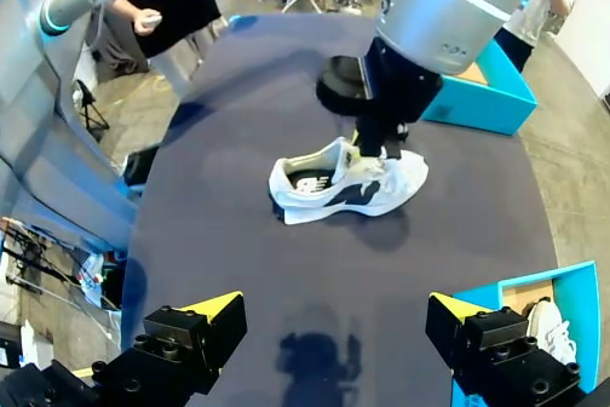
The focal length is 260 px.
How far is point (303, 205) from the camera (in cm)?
39.9
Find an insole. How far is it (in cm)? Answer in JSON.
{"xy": [311, 179], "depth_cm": 43.9}
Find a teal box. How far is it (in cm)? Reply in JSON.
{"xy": [496, 107], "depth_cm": 50.2}
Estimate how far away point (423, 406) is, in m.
0.324
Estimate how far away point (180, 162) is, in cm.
48.7
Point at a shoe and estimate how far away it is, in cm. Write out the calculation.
Location: (367, 191)
Endpoints: (344, 138), (352, 210)
Size in pixels = √((352 - 344)² + (210 - 138)²) = 72 px
True size ≈ 12.5 cm
Depth = focal length × true size / size in pixels = 260 × 12.5 / 72 = 45.1 cm
